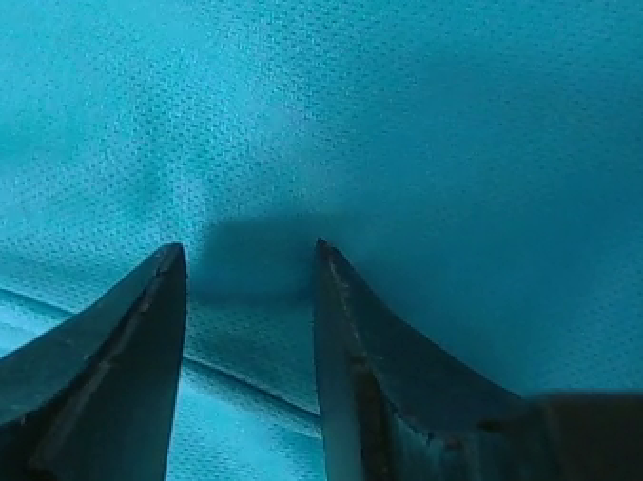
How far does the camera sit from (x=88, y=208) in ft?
0.496

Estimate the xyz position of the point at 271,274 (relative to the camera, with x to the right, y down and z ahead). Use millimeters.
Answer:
(-10, 6, 148)

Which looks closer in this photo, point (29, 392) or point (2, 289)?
point (29, 392)

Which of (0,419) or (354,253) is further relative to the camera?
(354,253)

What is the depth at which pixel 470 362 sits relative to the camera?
0.468 ft

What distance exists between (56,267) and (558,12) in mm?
110

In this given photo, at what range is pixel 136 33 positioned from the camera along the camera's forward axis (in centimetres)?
13.5

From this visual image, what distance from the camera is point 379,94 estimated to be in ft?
0.421

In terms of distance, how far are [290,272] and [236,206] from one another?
0.017 m

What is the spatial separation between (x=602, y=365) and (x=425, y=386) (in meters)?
0.065

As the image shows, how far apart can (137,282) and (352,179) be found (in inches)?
1.67

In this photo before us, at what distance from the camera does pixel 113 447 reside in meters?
0.092

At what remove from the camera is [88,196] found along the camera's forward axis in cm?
15.0

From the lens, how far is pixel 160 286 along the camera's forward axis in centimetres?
12.3

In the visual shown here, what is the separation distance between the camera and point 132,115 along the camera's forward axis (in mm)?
142

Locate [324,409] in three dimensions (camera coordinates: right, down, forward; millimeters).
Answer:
(0, 28, 130)

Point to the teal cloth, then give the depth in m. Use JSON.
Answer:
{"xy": [314, 25], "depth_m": 0.126}

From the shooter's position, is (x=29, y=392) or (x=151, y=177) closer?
(x=29, y=392)
